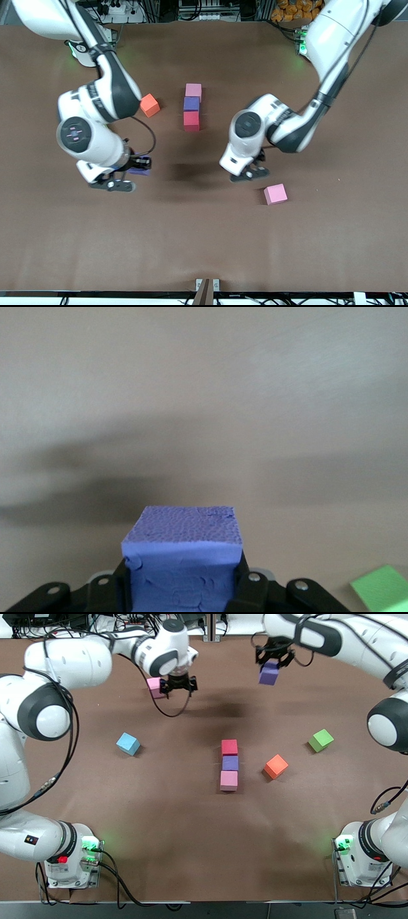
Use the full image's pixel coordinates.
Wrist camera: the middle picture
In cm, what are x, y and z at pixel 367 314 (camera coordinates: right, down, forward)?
(18.6, -16.5, 28.9)

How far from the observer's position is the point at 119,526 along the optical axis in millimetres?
371

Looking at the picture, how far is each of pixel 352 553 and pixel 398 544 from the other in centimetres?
6.1

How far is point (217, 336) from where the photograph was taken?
30.4 cm

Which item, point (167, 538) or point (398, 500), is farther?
point (398, 500)

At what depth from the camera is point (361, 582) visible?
0.361m

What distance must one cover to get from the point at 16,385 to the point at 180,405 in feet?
0.715

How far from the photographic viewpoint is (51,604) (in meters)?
0.096

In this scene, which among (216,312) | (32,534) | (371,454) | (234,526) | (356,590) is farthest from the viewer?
(32,534)

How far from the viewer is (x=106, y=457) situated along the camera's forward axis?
34.8 cm

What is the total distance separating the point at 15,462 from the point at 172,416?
0.236 m

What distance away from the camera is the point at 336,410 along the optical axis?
12.39 inches

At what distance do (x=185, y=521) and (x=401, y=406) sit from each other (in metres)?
0.313

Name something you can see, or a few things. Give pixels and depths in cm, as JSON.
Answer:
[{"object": "purple block", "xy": [182, 565], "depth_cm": 12.3}]

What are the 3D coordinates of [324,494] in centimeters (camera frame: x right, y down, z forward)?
(16.1, 4.7, 34.0)

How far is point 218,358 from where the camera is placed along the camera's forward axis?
1.016 ft

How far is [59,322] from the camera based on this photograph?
12.24 inches

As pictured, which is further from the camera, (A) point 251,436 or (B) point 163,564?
(A) point 251,436
